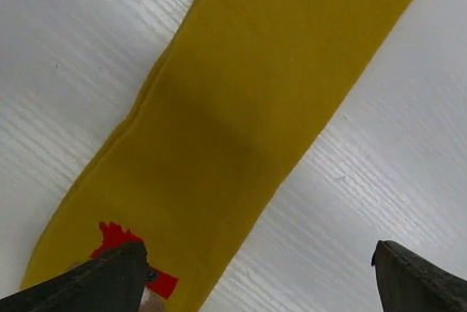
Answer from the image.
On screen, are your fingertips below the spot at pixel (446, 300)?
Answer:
No.
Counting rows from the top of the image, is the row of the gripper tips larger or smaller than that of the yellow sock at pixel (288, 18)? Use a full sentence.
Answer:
The row number is larger for the gripper tips.
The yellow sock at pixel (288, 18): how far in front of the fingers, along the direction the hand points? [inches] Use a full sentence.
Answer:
Ignoring sideways offset, the yellow sock at pixel (288, 18) is ahead of the fingertips along the approach axis by 4.0 in.
